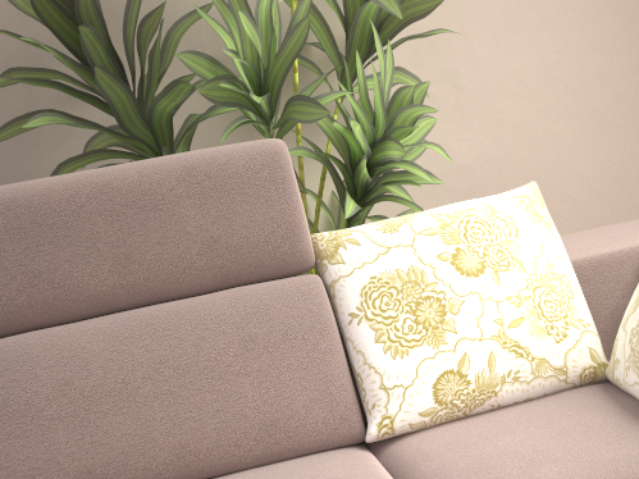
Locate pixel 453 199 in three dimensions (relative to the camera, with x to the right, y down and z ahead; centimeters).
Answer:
(38, -11, 337)

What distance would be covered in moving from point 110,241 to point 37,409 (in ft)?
1.11

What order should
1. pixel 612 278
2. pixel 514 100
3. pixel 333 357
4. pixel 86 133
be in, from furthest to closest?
pixel 514 100 → pixel 86 133 → pixel 612 278 → pixel 333 357

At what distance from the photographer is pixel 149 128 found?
108 inches

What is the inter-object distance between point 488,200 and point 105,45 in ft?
2.97

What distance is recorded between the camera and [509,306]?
2248mm

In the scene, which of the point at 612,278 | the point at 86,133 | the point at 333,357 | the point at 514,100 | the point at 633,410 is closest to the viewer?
the point at 633,410

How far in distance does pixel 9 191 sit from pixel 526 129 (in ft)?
5.36

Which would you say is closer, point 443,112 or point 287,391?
point 287,391

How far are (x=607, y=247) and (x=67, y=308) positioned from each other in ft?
3.74

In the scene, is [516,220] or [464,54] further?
[464,54]

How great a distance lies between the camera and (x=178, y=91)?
8.57 ft

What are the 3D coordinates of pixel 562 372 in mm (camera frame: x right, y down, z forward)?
(474, 254, 2239)

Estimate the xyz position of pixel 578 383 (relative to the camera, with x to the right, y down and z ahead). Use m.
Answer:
(0.51, 0.28, 2.27)

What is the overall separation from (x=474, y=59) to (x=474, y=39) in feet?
0.18

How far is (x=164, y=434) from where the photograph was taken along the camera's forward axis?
2141 millimetres

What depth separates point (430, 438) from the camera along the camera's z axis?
2152 millimetres

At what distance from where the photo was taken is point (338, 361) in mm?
2234

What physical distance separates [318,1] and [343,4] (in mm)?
310

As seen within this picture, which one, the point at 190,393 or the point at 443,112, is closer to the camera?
the point at 190,393

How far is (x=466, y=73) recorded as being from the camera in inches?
131

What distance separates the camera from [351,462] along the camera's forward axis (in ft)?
6.94

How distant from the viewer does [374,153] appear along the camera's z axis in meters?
2.74
